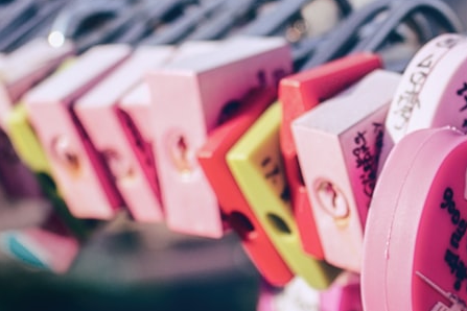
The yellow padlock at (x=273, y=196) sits 30 cm from the camera.
